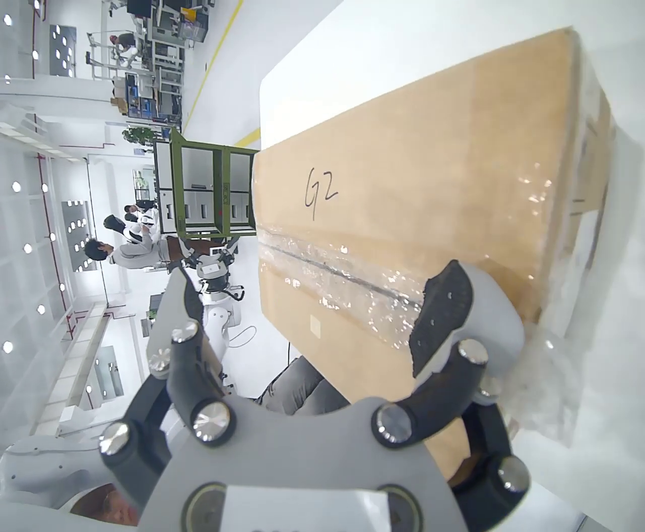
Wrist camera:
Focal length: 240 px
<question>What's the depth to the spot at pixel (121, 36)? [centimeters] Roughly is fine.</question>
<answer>Approx. 410 centimeters.</answer>
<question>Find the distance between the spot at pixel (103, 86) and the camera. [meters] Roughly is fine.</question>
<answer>Approx. 4.47 meters.</answer>
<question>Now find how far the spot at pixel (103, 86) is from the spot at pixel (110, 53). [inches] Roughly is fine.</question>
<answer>Approx. 27 inches.</answer>
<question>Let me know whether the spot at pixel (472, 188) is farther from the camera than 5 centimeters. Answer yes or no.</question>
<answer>Yes.</answer>
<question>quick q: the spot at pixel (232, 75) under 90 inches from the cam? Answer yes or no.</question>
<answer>No.</answer>
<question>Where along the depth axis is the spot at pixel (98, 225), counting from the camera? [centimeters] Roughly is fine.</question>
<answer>Approx. 531 centimeters.</answer>
